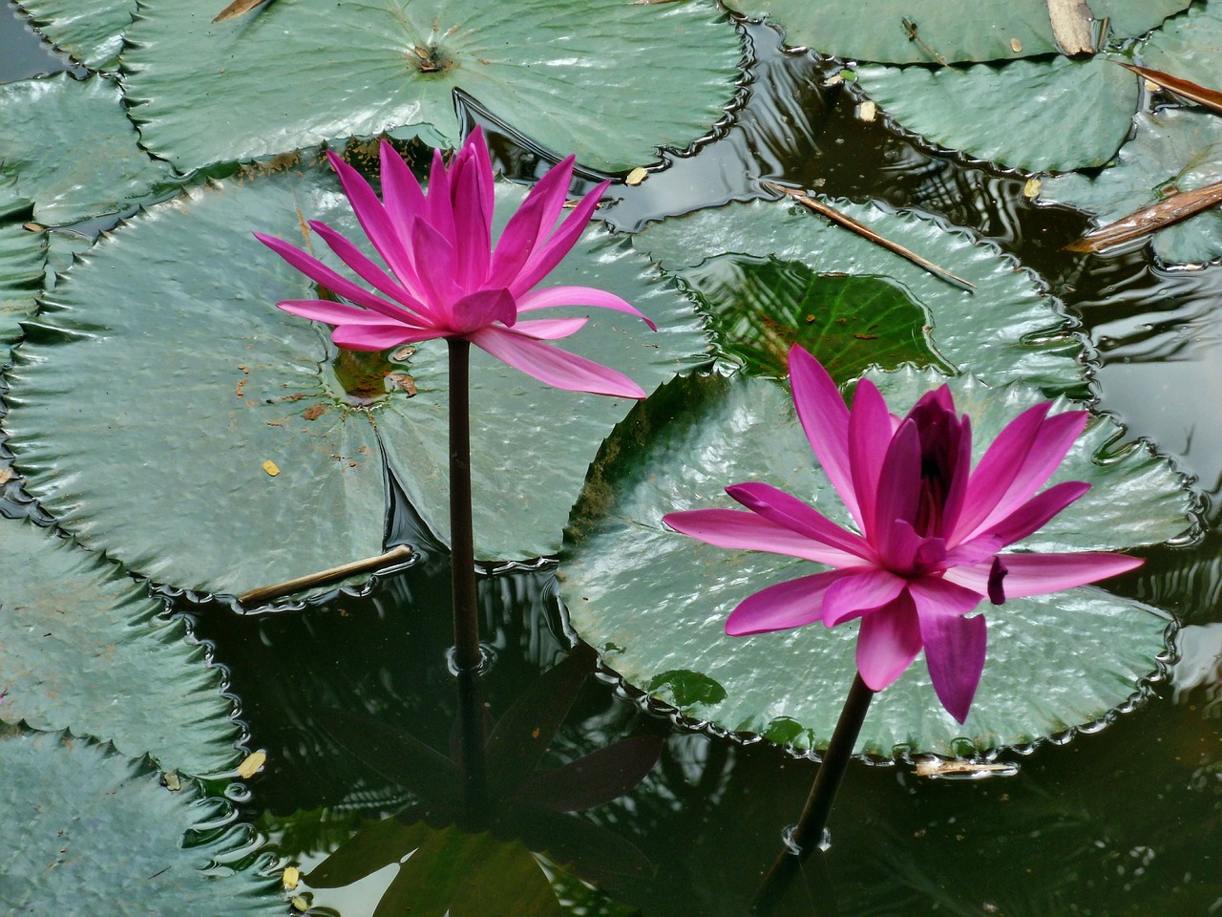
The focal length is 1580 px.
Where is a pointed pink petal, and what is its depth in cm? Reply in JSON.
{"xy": [753, 535], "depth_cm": 57.0}
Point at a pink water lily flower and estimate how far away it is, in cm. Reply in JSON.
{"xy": [907, 529], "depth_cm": 53.3}
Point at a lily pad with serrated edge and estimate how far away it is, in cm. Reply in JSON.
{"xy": [819, 663], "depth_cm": 68.6}
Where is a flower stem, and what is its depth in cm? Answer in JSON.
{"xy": [466, 580], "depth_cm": 67.1}
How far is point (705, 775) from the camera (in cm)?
69.1
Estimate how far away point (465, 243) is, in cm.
60.5
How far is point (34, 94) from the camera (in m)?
0.957
